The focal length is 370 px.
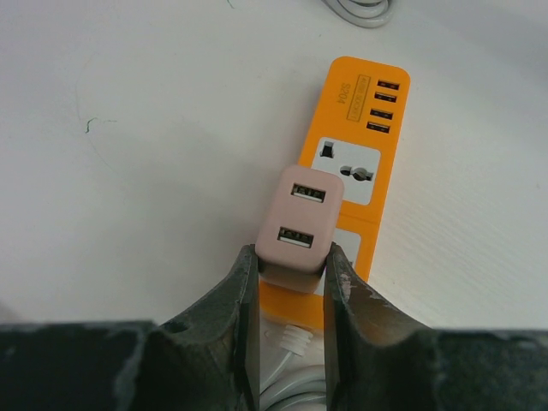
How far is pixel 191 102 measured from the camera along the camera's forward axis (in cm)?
23.3

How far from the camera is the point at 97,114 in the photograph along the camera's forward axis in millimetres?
225

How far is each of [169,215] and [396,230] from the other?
5.07 inches

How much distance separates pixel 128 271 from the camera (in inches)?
7.61

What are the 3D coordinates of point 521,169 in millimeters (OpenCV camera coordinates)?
(166, -24, 235)

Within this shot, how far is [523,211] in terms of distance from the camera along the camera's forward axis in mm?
224

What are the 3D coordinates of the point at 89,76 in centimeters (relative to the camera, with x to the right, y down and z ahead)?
(-11.3, -7.9, 23.4)

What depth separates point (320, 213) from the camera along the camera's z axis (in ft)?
0.426

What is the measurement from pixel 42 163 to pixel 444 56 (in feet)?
0.898

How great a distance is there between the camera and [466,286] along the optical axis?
0.203 m

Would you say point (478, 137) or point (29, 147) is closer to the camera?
point (29, 147)

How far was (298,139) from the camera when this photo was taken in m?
0.229

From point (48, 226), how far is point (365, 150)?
17.0 cm

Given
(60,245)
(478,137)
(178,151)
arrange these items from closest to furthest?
(60,245), (178,151), (478,137)

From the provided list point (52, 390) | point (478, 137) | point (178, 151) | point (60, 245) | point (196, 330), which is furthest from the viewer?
point (478, 137)

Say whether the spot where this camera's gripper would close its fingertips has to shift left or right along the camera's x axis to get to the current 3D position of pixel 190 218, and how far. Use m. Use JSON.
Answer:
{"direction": "left", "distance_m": 0.054}

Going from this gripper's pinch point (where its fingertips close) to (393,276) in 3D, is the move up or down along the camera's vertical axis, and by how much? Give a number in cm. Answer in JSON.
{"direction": "down", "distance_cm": 2.1}

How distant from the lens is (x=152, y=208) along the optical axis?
0.676 ft

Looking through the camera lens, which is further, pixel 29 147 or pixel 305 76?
pixel 305 76

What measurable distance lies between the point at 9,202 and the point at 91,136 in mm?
53

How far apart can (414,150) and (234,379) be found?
0.205 metres

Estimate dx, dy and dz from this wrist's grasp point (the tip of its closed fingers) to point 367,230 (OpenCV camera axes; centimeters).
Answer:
(3.6, -0.7, 2.6)

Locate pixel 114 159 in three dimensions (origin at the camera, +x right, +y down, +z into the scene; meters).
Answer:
(-0.090, -0.026, 0.215)

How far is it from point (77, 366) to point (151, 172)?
191mm

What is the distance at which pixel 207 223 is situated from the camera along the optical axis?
205 mm

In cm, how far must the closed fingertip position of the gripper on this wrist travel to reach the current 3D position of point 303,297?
2.6
